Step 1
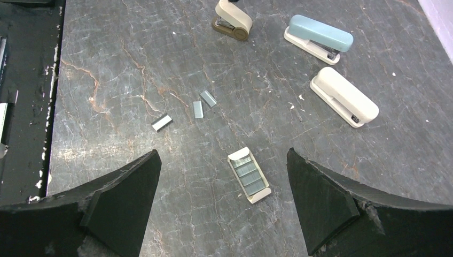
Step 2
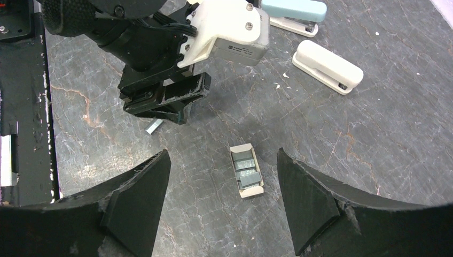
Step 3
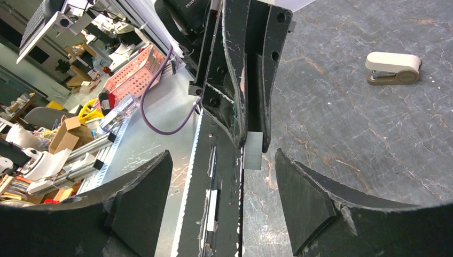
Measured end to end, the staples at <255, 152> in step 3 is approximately 1 in.
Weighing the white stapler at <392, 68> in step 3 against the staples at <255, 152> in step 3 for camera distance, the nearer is the staples.
